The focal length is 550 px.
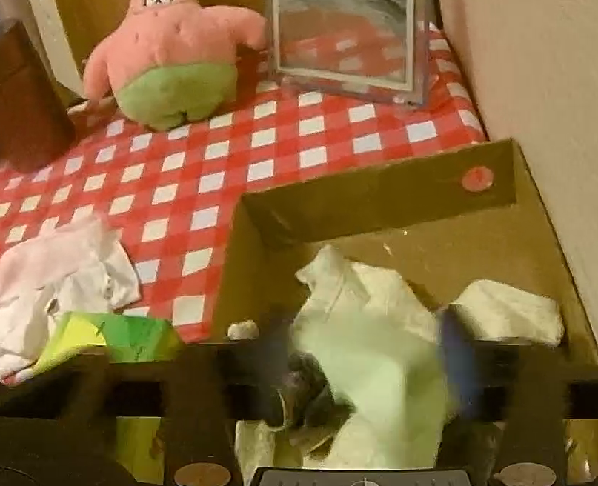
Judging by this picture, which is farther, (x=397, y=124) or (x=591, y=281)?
(x=397, y=124)

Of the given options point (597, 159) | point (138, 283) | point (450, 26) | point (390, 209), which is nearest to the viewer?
point (597, 159)

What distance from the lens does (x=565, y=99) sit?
233mm

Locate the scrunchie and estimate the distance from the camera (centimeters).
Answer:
(310, 394), 27.8 centimeters

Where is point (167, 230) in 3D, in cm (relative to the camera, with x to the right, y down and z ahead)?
(-12.8, -1.1, 52.8)

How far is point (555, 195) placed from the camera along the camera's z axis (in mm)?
296

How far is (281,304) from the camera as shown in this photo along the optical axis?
1.357ft

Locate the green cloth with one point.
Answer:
(381,382)

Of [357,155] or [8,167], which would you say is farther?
[8,167]

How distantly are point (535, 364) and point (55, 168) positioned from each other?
709mm

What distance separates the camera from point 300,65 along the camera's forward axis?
608 mm

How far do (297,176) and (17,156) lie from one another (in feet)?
1.416

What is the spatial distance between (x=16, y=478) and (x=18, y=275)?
54.2 centimetres

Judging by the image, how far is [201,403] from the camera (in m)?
0.081

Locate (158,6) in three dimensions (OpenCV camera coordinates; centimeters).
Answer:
(-17.3, -27.4, 59.9)

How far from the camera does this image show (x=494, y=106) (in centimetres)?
44.4

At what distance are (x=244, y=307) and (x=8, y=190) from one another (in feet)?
1.619

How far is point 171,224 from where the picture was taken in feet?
1.740

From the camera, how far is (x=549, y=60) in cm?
24.4
